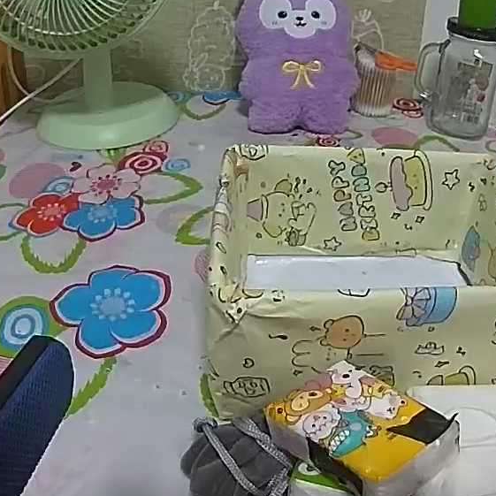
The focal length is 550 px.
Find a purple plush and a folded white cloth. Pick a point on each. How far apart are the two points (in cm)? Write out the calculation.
Purple plush: at (295, 50), depth ~ 60.1 cm
Folded white cloth: at (485, 453), depth ~ 21.1 cm
Difference across the image ~ 28.4 cm
Depth difference = 60.1 - 21.1 = 39.0 cm
Distance = sqrt(difference across the image**2 + depth difference**2) = sqrt(28.4**2 + 39.0**2) = 48.2 cm
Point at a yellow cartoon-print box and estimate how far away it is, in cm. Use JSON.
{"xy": [362, 320], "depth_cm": 24.0}
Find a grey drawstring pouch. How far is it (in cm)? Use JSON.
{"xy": [229, 466], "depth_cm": 22.1}
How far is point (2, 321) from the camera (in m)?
0.33
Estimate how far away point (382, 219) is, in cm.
38.8
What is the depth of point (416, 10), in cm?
70.9
